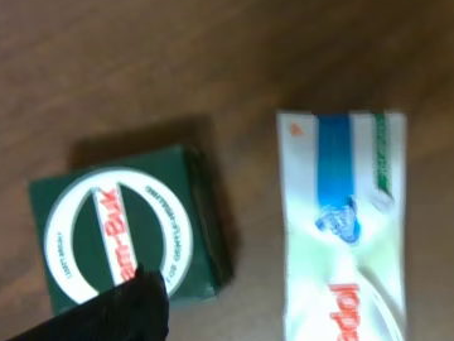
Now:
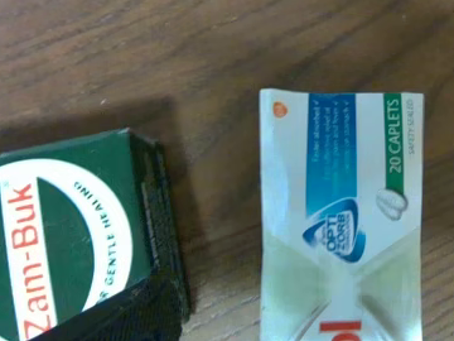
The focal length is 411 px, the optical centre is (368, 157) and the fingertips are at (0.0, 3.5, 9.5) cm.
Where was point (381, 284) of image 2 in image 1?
[374, 258]
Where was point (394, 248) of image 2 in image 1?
[383, 232]
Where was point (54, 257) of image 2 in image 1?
[136, 241]
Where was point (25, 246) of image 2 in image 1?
[116, 234]
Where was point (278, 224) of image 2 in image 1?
[295, 215]
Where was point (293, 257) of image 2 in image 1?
[307, 239]
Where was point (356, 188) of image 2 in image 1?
[353, 188]
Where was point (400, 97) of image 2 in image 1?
[385, 118]
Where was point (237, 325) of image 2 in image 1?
[267, 287]
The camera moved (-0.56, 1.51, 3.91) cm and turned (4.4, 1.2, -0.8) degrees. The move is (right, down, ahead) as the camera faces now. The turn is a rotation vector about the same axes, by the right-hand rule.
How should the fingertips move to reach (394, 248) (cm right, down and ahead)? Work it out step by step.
Match in image 1: (383, 232)
Lens distortion: small
With the camera's turn undone = (383, 232) rotated by (-4.4, -1.2, 0.8) degrees = (373, 265)
Disparity in x = 373 - 394 = -21 px
Pixels from centre = 373 - 368 = 5 px
Depth = (focal length × move right - pixels from centre × move ahead) / disparity = (411 × (-0.56) - 5 × 3.91) / (-21) = (-230.16 - 19.55) / (-21) = -249.71 / (-21) = 11.9 cm
Right of the camera = (x - centre x) × depth / focal length = (394 - 368) × 11.9 / 411 = 0.8 cm
Down from the camera = (y - centre y) × depth / focal length = (248 - 157) × 11.9 / 411 = 2.6 cm
From the fingertips = (right, down, depth) - fingertips = (0.8, 2.6, 11.9) - (0.0, 3.5, 9.5) = (0.8, -0.9, 2.4) cm
Would closing now pinch that exact spot? no
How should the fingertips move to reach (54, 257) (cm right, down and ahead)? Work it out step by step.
Match in image 1: (136, 241)
Lens distortion: small
With the camera's turn undone = (136, 241) rotated by (-4.4, -1.2, 0.8) degrees = (119, 272)
Disparity in x = 119 - 54 = 65 px
Pixels from centre = 119 - 368 = -249 px
Depth = (focal length × move right - pixels from centre × move ahead) / disparity = (411 × (-0.56) - (-249) × 3.91) / 65 = (-230.16 - (-973.59)) / 65 = 743.43 / 65 = 11.4 cm
Right of the camera = (x - centre x) × depth / focal length = (54 - 368) × 11.4 / 411 = -8.7 cm
Down from the camera = (y - centre y) × depth / focal length = (257 - 157) × 11.4 / 411 = 2.8 cm
From the fingertips = (right, down, depth) - fingertips = (-8.7, 2.8, 11.4) - (0.0, 3.5, 9.5) = (-8.7, -0.7, 1.9) cm
Would closing now pinch that exact spot? no
